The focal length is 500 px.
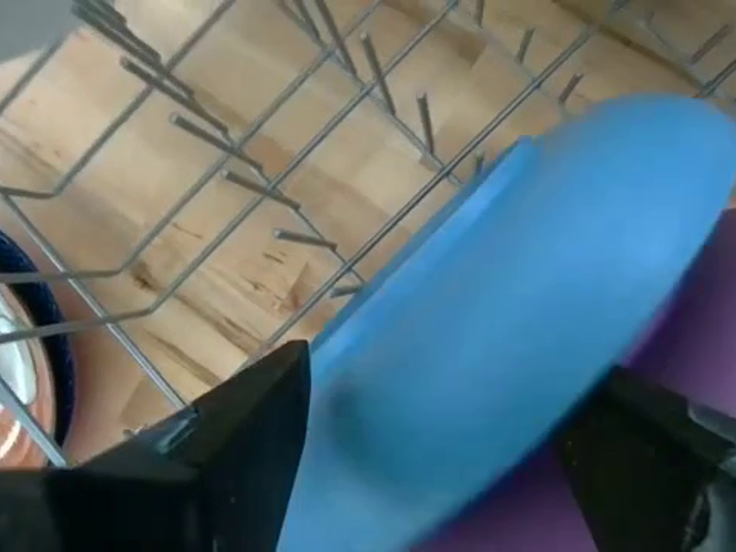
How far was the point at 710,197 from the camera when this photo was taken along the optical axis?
88mm

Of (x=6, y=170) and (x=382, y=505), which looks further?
(x=6, y=170)

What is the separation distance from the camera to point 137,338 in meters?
0.36

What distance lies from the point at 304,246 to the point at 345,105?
0.316 feet

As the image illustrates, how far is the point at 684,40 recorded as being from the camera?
269mm

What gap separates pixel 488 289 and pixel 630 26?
0.27m

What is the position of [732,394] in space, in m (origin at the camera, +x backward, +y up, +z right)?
(-0.107, -0.026, 0.080)

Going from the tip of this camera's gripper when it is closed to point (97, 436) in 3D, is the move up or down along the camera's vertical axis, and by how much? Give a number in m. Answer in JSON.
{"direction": "down", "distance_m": 0.097}

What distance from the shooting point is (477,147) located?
310mm

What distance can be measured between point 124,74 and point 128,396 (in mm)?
228

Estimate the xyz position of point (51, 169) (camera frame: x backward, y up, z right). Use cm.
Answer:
(-36.7, 7.7, -22.9)

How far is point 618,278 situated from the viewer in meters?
0.09

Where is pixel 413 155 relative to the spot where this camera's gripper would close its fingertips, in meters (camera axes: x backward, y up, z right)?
(-0.212, 0.095, 0.015)

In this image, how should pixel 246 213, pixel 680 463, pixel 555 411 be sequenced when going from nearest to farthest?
pixel 680 463 < pixel 555 411 < pixel 246 213

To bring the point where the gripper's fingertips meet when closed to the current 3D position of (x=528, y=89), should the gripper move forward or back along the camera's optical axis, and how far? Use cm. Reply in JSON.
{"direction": "forward", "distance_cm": 19.0}

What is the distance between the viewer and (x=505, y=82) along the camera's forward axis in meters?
0.31

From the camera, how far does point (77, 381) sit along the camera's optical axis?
1.203ft

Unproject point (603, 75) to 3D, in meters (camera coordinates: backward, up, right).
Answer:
(-0.289, 0.118, 0.139)

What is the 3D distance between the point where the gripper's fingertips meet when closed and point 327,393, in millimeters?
25

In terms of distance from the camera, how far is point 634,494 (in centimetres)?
7.3

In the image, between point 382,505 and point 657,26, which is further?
point 657,26

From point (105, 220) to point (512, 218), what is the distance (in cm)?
33.7

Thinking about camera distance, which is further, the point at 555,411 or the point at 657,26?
the point at 657,26

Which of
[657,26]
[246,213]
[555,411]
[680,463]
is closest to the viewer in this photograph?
[680,463]

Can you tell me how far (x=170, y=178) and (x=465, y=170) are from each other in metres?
0.20

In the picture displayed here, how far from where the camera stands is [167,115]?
351mm
